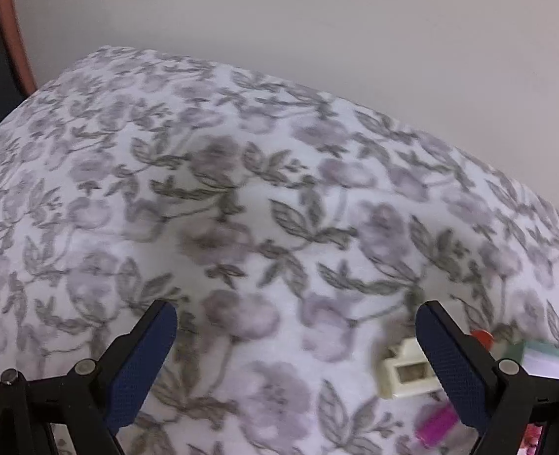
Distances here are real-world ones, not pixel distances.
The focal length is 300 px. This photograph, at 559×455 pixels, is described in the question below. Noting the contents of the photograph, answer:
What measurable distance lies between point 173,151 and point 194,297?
0.621 feet

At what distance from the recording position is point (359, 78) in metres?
0.396

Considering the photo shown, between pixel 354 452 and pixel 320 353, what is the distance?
0.304ft

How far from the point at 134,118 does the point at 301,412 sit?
1.378 ft

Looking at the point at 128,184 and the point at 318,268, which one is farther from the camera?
the point at 128,184

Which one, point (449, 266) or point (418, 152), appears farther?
point (418, 152)

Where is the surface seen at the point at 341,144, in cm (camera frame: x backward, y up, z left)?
(-36.7, 10.4, -7.8)

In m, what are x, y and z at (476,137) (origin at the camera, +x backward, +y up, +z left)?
(-0.360, 0.130, -0.286)

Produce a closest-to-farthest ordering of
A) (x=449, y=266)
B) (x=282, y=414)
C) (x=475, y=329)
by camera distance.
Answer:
(x=282, y=414) → (x=475, y=329) → (x=449, y=266)

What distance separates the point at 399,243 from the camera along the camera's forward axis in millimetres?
293

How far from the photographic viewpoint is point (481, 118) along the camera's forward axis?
1.111 feet

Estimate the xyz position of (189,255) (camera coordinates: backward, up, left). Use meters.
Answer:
(-0.279, -0.026, 0.086)

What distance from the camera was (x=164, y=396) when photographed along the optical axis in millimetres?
208

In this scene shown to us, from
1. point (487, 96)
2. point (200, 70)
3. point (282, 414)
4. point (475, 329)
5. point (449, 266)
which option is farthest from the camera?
point (200, 70)

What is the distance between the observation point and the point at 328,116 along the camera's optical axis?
0.395 m

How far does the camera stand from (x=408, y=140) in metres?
0.379

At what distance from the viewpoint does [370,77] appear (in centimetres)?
38.6

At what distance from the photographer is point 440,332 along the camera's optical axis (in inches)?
3.53

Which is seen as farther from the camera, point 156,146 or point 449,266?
point 156,146

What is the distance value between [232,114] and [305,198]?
17.1 cm

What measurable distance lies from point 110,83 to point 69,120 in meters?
0.111

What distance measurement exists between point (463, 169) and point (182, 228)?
36.3 cm

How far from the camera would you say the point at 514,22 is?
222mm
